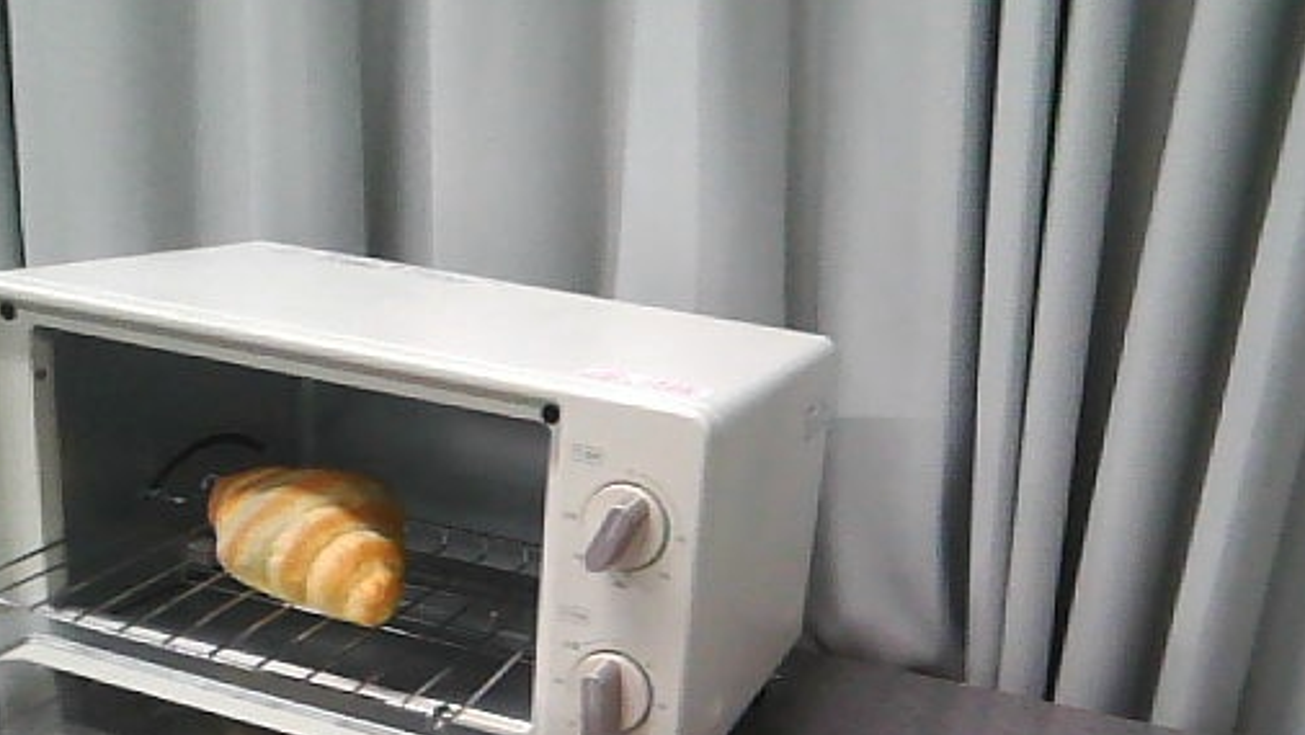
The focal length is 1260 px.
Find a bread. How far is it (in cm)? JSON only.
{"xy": [308, 535], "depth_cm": 57.8}
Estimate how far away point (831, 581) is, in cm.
83.4
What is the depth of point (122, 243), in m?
0.823
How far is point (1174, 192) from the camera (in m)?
0.704
